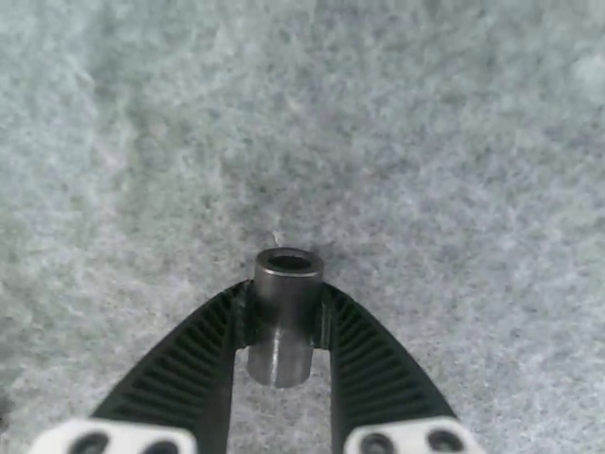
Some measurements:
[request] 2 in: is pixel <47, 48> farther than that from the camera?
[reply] Yes.
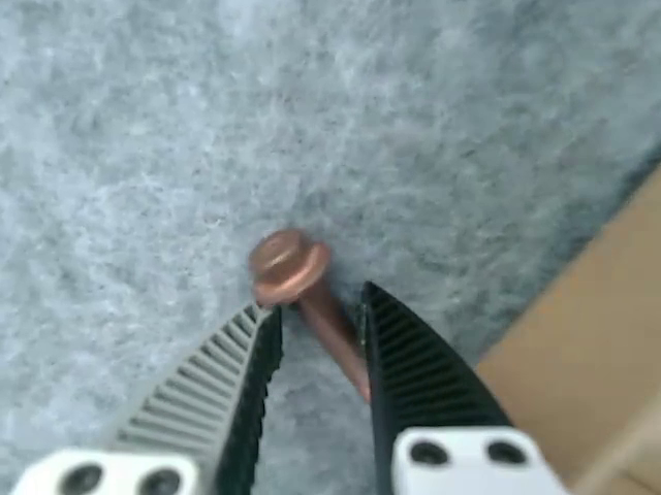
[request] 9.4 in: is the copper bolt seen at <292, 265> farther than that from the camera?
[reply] No.
